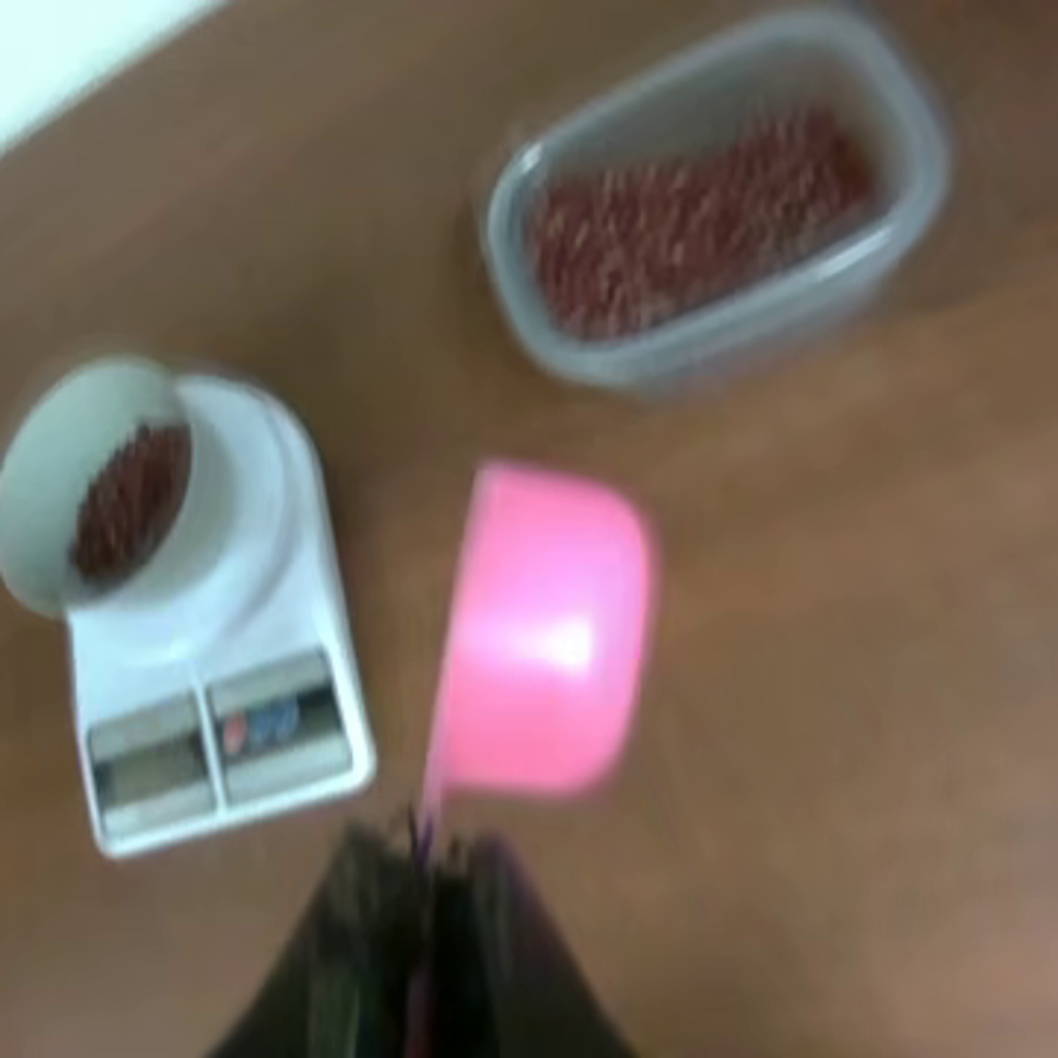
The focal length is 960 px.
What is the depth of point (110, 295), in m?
0.568
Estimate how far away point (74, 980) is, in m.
0.454
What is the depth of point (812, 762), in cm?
33.9
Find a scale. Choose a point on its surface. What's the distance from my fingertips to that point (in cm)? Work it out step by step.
Where the fingertips would meet: at (442, 877), depth ≈ 9.5 cm
Scale: at (221, 715), depth ≈ 43.1 cm
Ahead = object depth − fingertip depth = 43.1 − 9.5 = 33.6 cm
Right of the fingertips ≈ -10.0 cm
Down from the fingertips ≈ 5.0 cm
Distance = √(ahead² + right² + down²) = √(33.6² + (-10.0)² + 5.0²) = 35.4 cm
